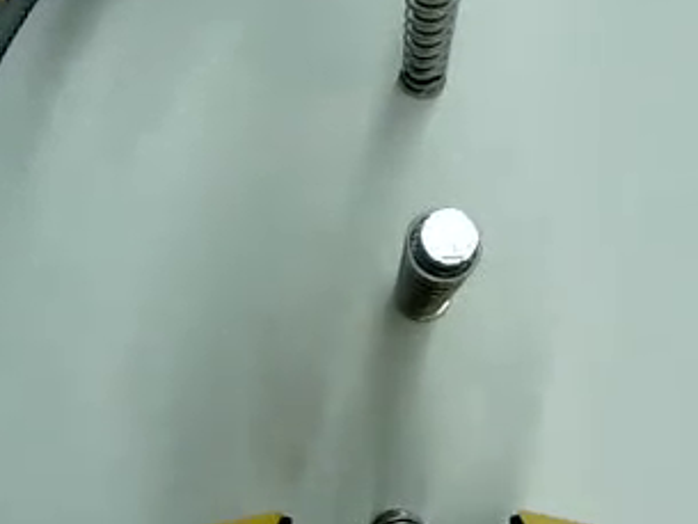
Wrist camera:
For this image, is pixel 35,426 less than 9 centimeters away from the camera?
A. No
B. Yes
A.
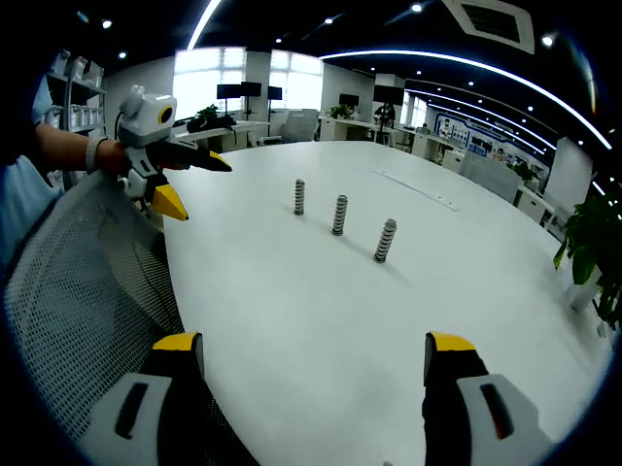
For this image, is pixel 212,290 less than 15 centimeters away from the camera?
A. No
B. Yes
A.
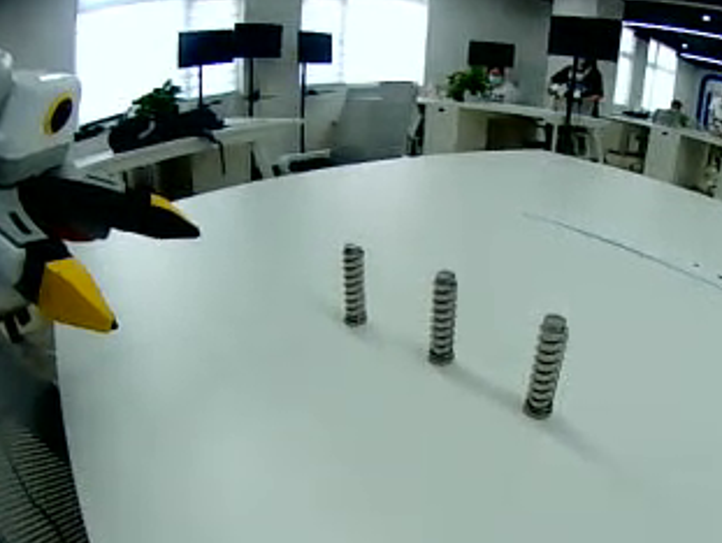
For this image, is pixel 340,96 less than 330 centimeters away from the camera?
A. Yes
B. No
B.
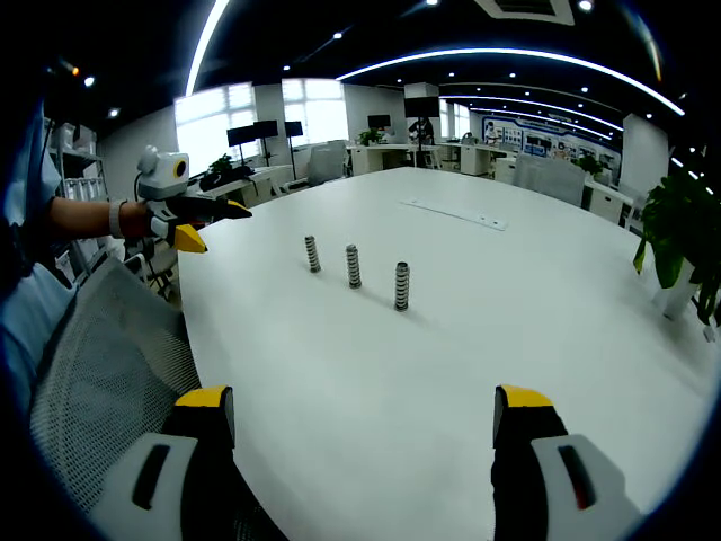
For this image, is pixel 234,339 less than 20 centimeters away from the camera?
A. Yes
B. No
B.
